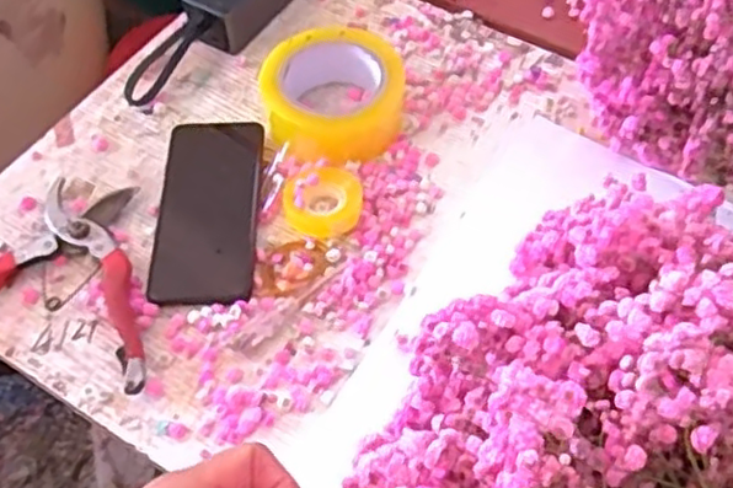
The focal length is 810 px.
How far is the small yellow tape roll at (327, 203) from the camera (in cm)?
61.4
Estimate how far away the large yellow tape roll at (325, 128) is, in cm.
66.3
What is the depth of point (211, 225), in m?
0.617
